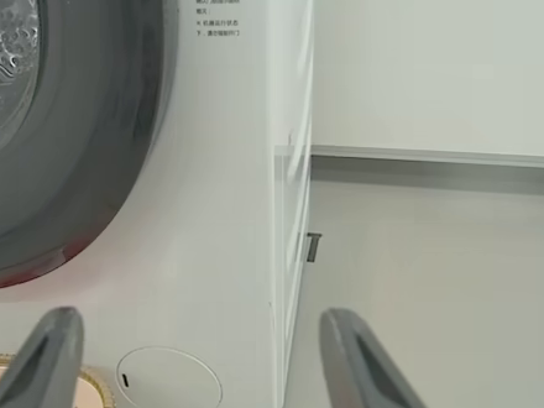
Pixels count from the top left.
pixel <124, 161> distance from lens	39cm
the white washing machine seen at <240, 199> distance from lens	45cm
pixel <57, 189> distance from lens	41cm
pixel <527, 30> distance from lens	93cm
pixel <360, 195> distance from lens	107cm
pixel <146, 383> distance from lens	56cm
